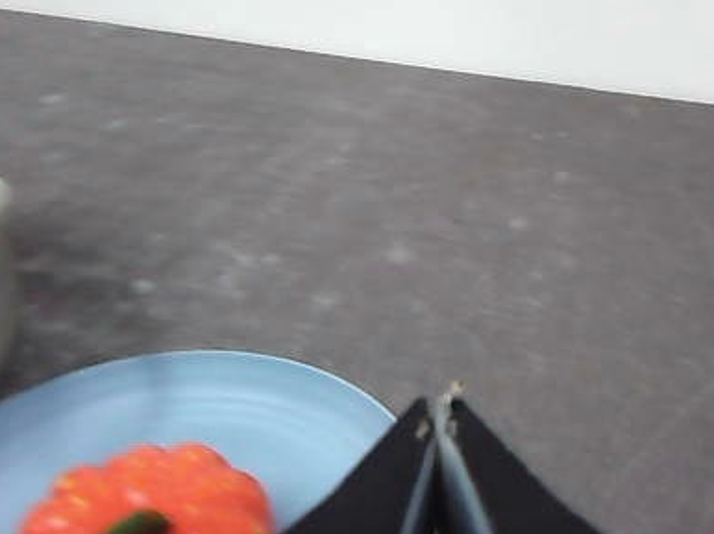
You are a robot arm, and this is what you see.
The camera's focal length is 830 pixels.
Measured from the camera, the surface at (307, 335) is 435 mm away.
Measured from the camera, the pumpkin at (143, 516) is 252 mm away.
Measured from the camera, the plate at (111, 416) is 371 mm away.
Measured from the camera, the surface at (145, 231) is 525 mm away.
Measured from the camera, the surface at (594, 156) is 617 mm away.
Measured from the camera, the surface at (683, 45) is 699 mm away.
